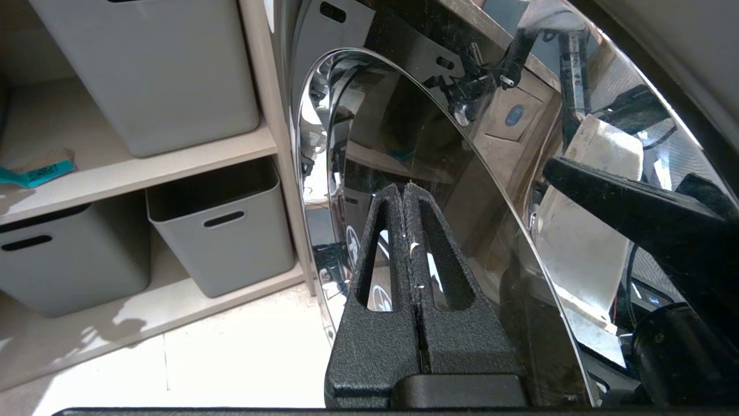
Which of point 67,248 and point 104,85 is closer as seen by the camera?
point 104,85

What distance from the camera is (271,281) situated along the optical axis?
941 millimetres

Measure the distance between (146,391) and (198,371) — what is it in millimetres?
110

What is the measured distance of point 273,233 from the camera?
83.7cm

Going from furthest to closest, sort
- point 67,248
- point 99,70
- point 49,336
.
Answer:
point 49,336 → point 67,248 → point 99,70

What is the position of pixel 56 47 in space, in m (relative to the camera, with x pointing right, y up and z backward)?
(-0.681, 0.347, -0.789)

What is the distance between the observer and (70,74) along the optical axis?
831 mm

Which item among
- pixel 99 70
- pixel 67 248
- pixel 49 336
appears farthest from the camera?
pixel 49 336

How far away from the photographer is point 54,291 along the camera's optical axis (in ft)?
2.617

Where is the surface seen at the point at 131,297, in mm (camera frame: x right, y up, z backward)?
(-593, -219, -902)

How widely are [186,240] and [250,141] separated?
24.3cm

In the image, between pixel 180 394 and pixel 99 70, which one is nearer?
pixel 99 70

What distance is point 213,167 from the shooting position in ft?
2.141

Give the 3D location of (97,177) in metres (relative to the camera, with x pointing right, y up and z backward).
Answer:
(-0.462, 0.051, -0.617)

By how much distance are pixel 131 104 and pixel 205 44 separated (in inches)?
5.98

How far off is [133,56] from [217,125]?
0.535 ft

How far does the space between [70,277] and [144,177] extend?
37.6 centimetres

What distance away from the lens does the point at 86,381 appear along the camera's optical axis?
31.70 inches

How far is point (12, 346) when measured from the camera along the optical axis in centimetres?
81.3

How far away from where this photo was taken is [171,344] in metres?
0.867

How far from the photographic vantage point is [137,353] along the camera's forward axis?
33.41 inches

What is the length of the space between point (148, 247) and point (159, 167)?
0.437 metres

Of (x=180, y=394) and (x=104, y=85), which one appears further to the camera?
(x=180, y=394)
